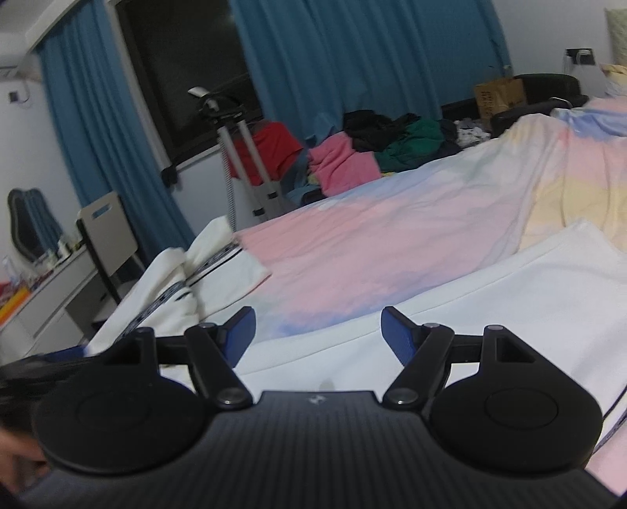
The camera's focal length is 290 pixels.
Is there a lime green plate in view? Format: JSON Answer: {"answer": false}
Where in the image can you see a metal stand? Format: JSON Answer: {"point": [251, 157]}
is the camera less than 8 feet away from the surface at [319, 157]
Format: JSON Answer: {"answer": true}
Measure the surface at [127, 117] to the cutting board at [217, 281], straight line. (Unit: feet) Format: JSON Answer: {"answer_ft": null}
